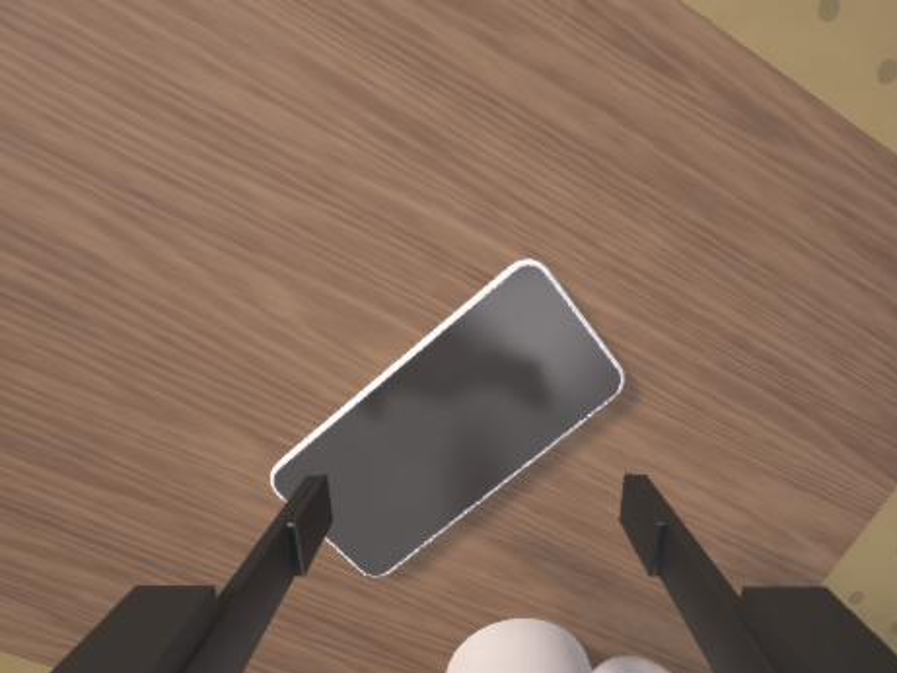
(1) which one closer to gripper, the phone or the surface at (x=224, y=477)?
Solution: phone
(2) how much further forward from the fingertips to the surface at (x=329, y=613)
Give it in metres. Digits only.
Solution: 0.045
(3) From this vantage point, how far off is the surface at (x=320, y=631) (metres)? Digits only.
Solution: 0.192
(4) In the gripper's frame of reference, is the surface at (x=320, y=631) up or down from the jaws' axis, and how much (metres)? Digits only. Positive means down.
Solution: +0.104
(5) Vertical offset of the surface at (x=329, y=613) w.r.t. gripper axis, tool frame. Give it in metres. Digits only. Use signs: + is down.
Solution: +0.095
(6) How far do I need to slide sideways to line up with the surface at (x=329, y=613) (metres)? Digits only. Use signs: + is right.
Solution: -0.067
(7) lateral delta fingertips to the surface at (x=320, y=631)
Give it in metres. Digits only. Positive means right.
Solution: -0.072
